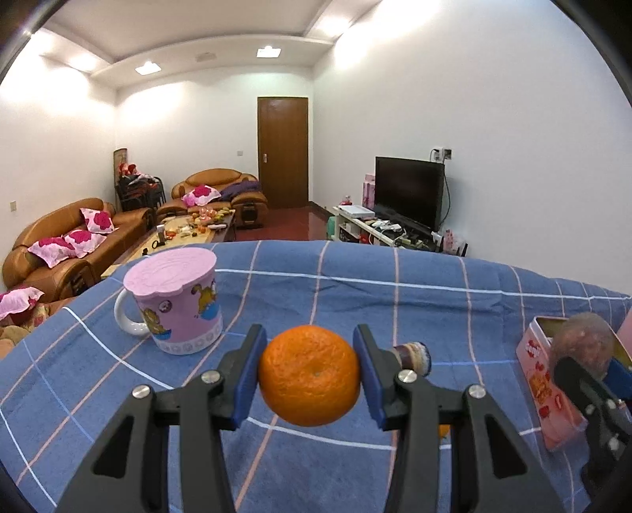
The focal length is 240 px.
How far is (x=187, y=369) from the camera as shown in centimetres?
19.5

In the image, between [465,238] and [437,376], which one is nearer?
[437,376]

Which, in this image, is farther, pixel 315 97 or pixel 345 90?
pixel 315 97

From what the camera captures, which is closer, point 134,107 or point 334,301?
point 334,301

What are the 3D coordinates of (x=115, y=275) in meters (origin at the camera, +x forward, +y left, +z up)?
(0.292, 0.303, -0.008)

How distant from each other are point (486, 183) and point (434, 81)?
0.879m

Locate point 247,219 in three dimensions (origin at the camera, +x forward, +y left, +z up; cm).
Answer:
(311.6, 81.0, 67.6)

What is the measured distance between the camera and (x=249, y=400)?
7.8cm

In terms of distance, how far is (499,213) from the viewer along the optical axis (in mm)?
1000

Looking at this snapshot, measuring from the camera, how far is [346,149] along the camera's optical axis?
2.768 m

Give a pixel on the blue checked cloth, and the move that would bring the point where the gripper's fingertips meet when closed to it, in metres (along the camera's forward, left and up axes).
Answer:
[356,284], offset (0.140, -0.054, 0.018)

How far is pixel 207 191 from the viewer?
3077 millimetres

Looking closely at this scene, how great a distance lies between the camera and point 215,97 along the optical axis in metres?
3.136

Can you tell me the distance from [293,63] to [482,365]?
189.46 inches

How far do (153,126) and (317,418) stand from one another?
469.7cm

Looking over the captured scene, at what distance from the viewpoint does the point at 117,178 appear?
2.918 meters

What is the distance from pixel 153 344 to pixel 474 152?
1.648 m

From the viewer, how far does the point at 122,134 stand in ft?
9.269
